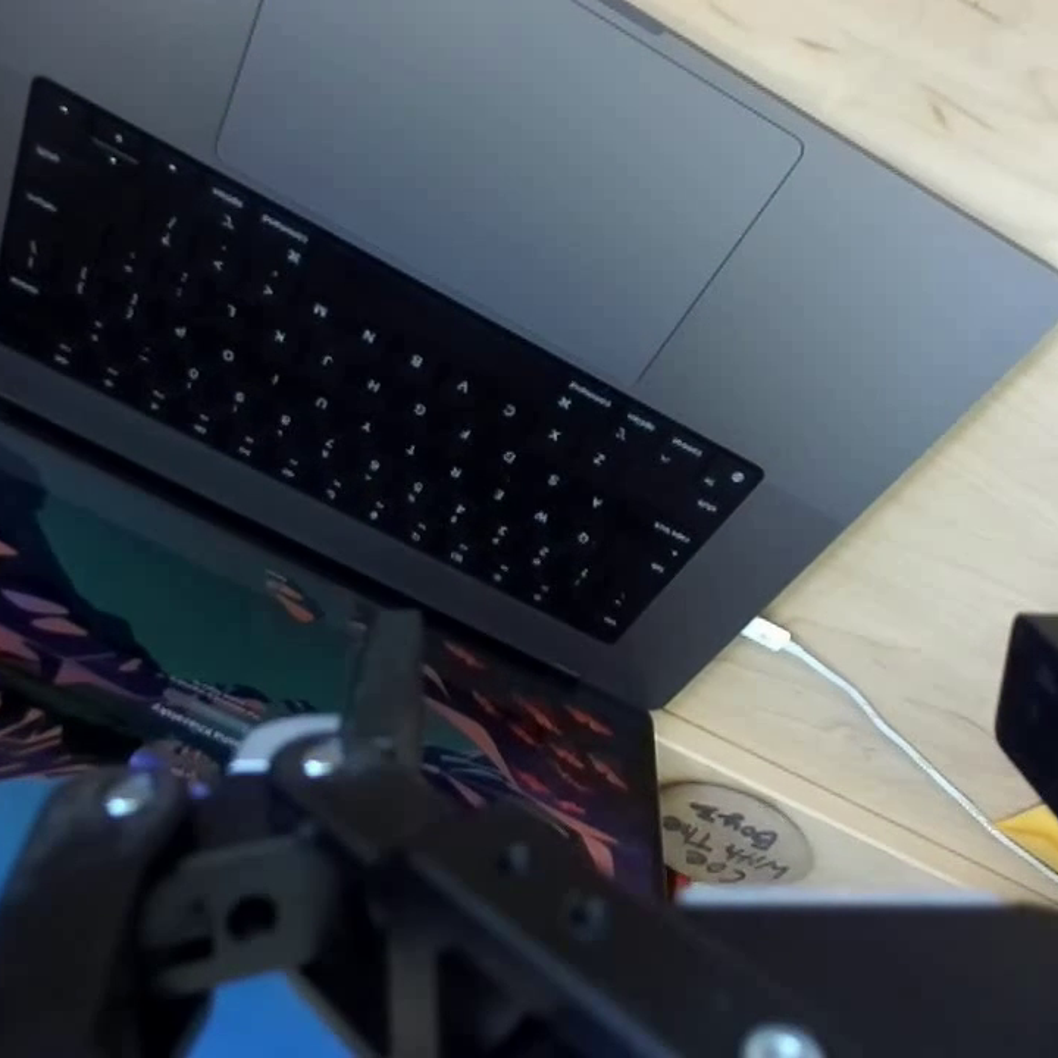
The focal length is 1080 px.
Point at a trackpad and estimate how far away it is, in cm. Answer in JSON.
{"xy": [475, 130], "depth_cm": 33.1}
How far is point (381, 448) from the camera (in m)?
0.415
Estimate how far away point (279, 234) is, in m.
0.363
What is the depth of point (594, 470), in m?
0.405
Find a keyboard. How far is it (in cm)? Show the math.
Pixel: (181, 296)
Opposite edges: (10, 203), (683, 566)
Size in the image = √((683 − 10)² + (566 − 203)²) = 765 px
True size ≈ 27.8 cm
Distance = focal length × true size ÷ size in the image = 1080 × 27.8 ÷ 765 = 39.2 cm
